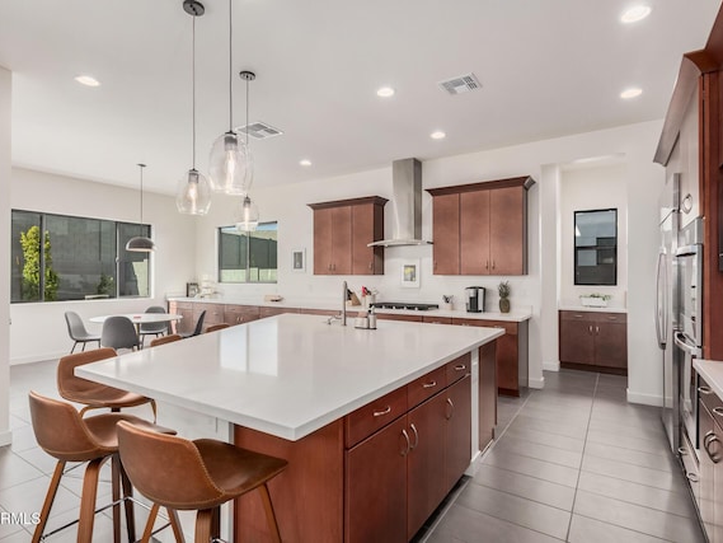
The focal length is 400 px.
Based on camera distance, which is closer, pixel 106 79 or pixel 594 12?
pixel 594 12

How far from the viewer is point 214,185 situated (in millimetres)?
2559

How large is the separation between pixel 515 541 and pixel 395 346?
1.13 m

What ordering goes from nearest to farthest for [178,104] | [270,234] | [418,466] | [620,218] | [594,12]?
[418,466]
[594,12]
[178,104]
[620,218]
[270,234]

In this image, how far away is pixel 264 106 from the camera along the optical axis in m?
3.70

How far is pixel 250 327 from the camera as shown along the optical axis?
10.5 ft

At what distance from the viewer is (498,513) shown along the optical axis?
2.24m

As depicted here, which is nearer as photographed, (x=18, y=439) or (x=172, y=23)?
(x=172, y=23)

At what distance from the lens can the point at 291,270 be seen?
22.9 ft

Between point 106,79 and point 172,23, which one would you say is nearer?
point 172,23

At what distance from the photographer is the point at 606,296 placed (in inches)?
226

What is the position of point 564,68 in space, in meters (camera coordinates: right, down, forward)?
(1.54, -1.54, 3.02)

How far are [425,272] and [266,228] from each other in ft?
11.0

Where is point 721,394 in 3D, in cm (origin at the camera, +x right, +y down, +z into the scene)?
(141, 48, 157)

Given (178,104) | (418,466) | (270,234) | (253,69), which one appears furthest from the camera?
(270,234)

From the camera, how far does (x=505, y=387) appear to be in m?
4.39

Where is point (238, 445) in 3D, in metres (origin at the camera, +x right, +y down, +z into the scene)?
(-0.52, 0.73, 1.66)

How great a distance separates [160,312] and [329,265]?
10.3ft

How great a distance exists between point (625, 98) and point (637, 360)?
258cm

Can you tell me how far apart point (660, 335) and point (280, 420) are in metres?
3.14

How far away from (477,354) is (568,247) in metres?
4.29

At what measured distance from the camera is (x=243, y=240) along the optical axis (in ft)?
25.8

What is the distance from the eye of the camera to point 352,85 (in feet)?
10.9
